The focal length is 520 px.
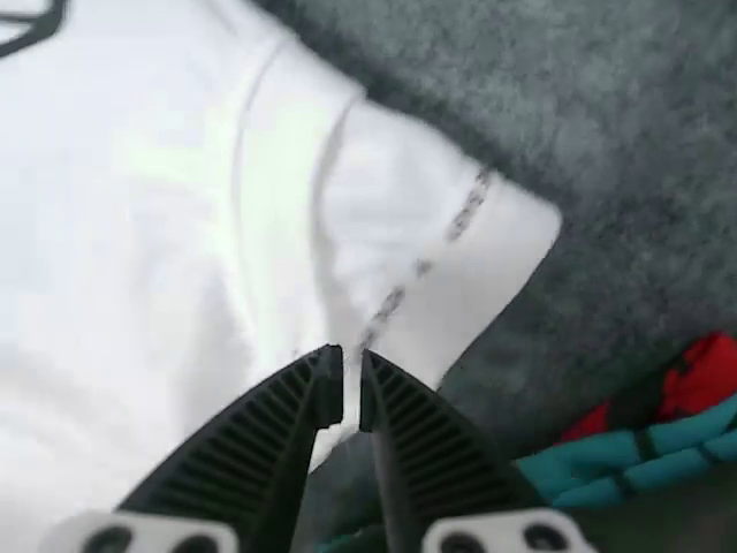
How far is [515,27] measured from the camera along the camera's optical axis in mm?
130

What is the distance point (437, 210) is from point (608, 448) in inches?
3.68

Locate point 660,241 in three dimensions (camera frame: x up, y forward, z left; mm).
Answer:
(9, 153, -86)

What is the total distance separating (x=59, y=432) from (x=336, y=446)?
0.298ft

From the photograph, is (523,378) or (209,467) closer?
(209,467)

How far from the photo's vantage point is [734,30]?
0.131 meters

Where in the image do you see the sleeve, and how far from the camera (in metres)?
(461, 265), 0.154 metres

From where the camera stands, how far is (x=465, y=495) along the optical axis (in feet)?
0.280

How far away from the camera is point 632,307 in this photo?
161 mm

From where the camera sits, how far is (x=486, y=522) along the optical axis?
75 millimetres

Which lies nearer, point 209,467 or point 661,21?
point 209,467

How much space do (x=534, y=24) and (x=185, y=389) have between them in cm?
14.5

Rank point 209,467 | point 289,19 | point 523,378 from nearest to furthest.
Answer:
1. point 209,467
2. point 289,19
3. point 523,378

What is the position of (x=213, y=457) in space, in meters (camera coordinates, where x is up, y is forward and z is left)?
(-0.032, 0.091, 0.026)

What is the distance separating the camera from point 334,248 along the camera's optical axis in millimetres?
151

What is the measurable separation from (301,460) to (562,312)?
3.76 inches

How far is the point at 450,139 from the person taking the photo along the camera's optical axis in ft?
0.460

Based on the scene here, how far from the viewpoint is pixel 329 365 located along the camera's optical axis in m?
0.122
